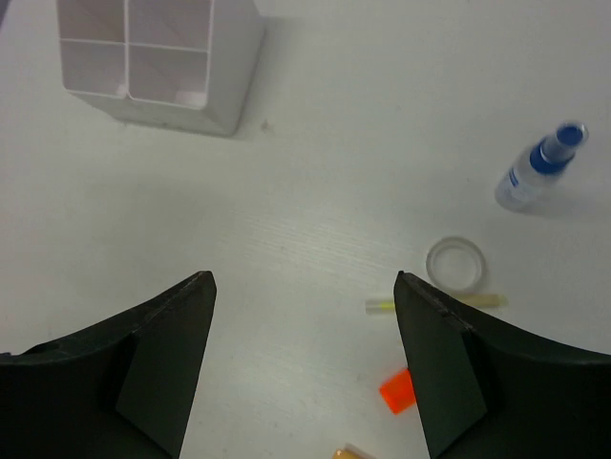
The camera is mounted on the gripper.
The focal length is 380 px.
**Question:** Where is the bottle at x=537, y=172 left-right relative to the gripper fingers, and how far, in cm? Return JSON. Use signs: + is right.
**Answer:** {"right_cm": 15.9}

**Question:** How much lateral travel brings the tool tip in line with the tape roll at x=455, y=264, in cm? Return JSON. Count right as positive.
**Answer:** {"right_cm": 13.8}

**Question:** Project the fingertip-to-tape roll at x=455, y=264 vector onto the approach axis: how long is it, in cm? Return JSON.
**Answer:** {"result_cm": 11.7}

